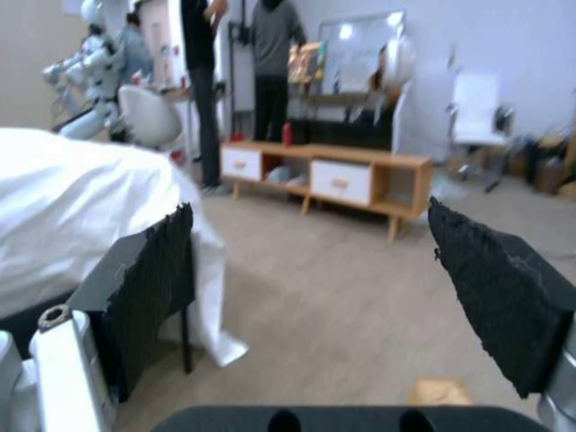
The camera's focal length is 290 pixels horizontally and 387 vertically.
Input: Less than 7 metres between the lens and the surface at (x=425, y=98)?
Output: yes
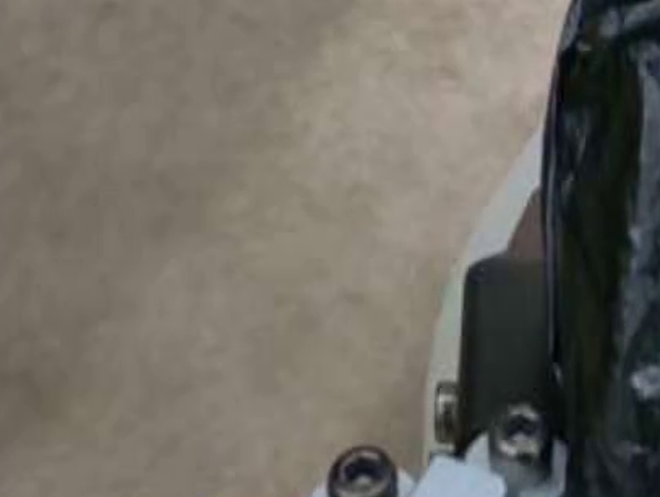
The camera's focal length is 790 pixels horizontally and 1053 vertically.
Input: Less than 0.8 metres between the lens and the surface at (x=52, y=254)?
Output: yes
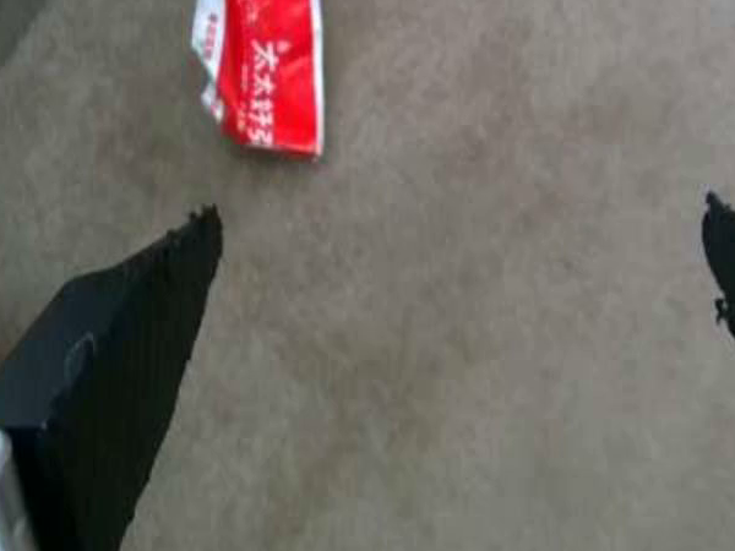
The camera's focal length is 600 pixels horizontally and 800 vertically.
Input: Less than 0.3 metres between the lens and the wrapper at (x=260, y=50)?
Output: no
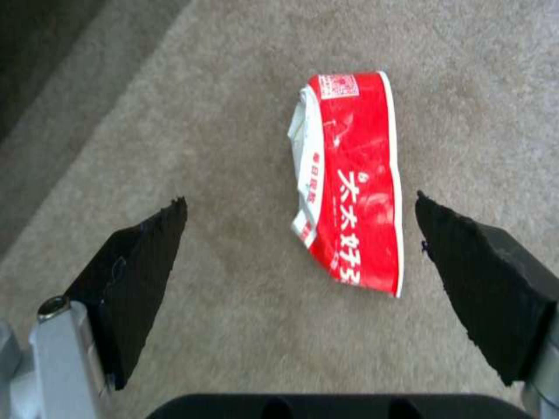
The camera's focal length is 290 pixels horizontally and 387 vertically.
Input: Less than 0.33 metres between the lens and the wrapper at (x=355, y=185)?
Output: yes
